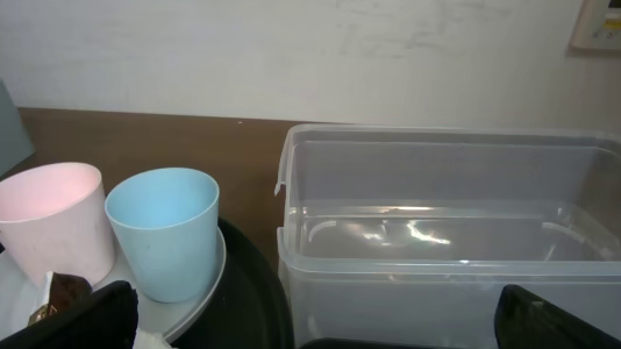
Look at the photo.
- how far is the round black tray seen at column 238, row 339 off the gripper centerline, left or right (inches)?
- Left: 2.1in
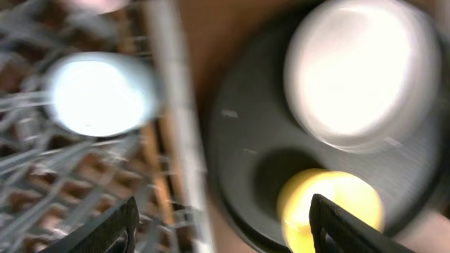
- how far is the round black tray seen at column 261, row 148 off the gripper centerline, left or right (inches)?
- Right: 1.8in
